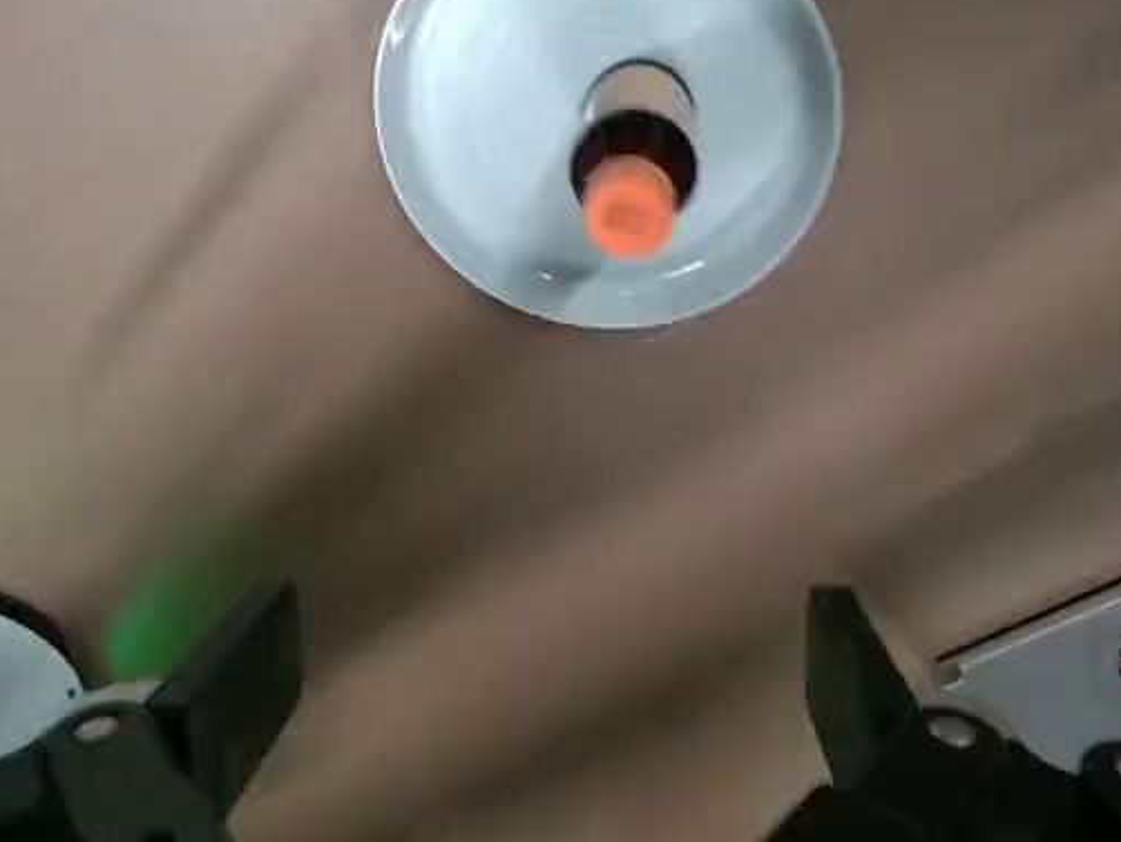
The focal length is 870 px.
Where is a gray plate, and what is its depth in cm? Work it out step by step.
Position in the image: (463, 61)
Edge pixels: (374, 104), (840, 104)
Size in pixels = 840 - 374 = 466 px
Actual size ≈ 18.4 cm
Depth = focal length · actual size / size in pixels = 870 · 18.4 / 466 = 34.4 cm
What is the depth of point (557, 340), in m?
0.423
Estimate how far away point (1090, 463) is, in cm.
44.5
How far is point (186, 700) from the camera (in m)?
0.107
